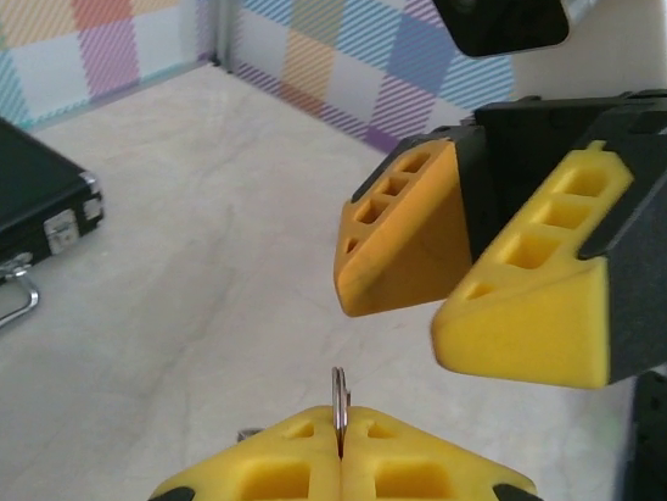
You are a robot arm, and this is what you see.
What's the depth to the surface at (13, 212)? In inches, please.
15.3

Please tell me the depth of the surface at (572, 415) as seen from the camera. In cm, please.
44.5

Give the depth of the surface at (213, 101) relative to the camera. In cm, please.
69.3

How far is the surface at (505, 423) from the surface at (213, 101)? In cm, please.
56.3

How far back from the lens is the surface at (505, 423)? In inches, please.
16.7

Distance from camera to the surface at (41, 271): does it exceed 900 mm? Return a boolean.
False

